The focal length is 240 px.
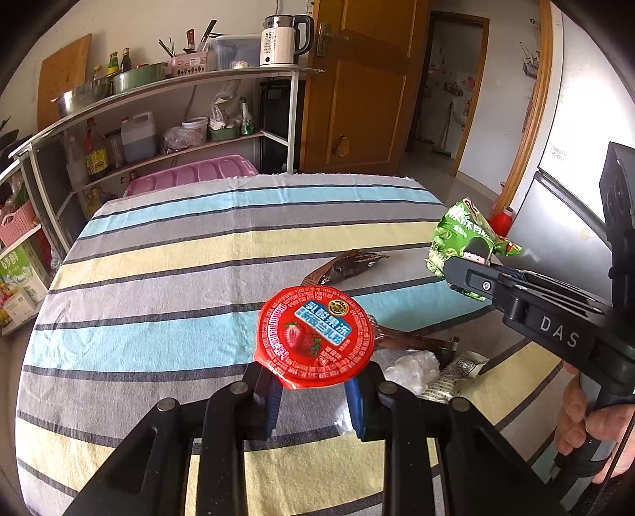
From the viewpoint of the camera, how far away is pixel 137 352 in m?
0.141

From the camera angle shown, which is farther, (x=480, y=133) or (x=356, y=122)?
(x=480, y=133)

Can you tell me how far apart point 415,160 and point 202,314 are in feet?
9.047

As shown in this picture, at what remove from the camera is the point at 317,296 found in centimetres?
10.0

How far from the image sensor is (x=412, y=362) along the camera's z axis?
5.19 inches

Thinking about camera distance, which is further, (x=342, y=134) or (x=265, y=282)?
(x=342, y=134)

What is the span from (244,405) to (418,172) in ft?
7.877

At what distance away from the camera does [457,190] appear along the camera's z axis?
1.845 metres

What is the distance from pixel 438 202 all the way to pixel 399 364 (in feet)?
1.078

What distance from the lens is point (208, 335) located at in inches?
6.39

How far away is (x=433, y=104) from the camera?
2.373 metres

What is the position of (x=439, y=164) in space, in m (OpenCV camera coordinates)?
(1.494, -1.356, 2.410)

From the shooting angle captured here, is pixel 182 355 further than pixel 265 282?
No

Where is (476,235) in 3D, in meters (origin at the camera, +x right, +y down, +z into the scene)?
(0.107, -0.028, 0.134)

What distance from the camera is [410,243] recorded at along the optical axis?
0.863 ft

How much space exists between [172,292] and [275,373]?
154 millimetres

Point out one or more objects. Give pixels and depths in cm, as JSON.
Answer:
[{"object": "striped bench", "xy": [159, 254], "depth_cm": 21.7}, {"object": "red-lidded jelly cup", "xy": [316, 337], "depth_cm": 8.8}]

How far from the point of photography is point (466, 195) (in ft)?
5.945
